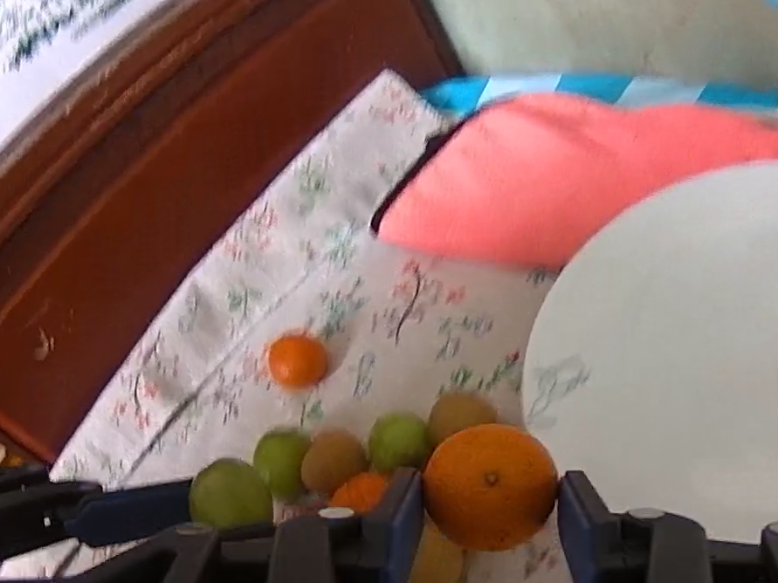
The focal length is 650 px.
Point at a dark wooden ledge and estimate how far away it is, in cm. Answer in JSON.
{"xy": [146, 154], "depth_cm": 35.8}
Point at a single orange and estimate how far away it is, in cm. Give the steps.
Position in the image: (297, 360)
Opposite edges: (295, 332), (301, 391)
Size in pixels = sqrt((301 - 295)^2 + (391 - 332)^2) = 59 px
Physical size ≈ 3.1 cm
Distance from the camera = focal length * physical size / size in pixels = 650 * 3.1 / 59 = 34.2 cm
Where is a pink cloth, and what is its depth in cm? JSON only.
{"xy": [583, 176], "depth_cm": 31.7}
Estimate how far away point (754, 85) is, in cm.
37.1
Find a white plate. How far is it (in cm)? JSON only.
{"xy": [715, 356], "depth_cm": 24.5}
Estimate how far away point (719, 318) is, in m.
0.255
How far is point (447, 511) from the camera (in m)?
0.134
